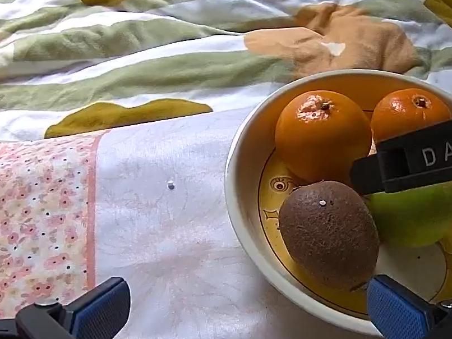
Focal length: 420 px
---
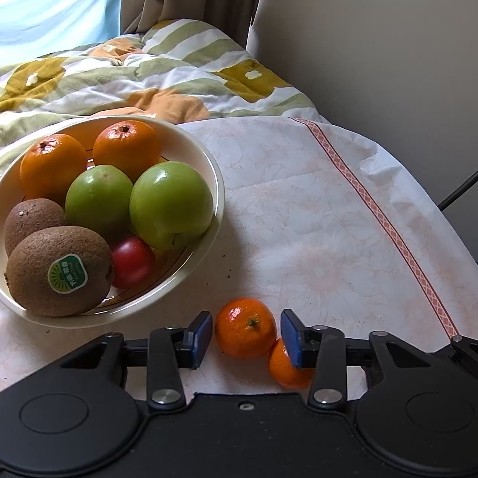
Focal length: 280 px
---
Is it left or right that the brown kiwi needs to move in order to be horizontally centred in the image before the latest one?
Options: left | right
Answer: left
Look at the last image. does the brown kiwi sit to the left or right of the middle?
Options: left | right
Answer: left
